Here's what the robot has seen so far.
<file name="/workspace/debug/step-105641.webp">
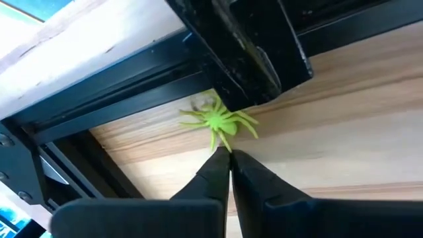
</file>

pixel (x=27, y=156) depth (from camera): 11.6 centimeters
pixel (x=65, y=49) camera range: 7.5 centimeters
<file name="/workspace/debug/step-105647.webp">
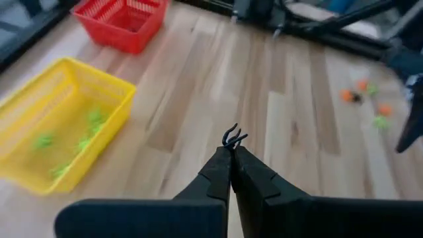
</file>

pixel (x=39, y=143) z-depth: 26.7 centimeters
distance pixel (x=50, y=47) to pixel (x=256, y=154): 38.3 centimeters
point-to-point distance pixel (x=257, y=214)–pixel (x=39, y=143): 30.8 centimeters
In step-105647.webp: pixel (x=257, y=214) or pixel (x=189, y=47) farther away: pixel (x=189, y=47)
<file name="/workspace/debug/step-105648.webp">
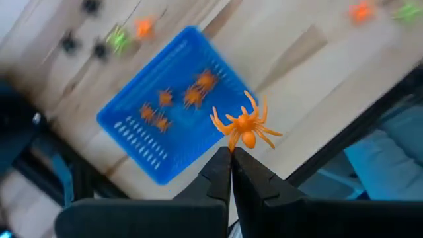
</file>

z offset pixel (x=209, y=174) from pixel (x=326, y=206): 3.8 centimeters
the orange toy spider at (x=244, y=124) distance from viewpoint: 10.3 centimeters
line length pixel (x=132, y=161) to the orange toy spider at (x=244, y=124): 25.6 centimeters
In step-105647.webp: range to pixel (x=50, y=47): 35.7 centimeters
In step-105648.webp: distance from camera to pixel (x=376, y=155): 28.9 centimeters
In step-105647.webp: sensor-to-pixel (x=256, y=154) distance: 32.4 centimeters
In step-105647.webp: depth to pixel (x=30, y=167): 25.1 centimeters
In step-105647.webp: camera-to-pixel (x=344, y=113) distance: 40.8 centimeters
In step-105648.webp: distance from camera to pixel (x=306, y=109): 28.8 centimeters
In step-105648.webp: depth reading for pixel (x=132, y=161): 31.4 centimeters
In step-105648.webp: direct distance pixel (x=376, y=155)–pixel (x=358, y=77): 11.0 centimeters
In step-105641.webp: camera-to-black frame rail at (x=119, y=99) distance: 7.6 centimeters
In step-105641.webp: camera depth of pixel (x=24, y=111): 9.6 centimeters
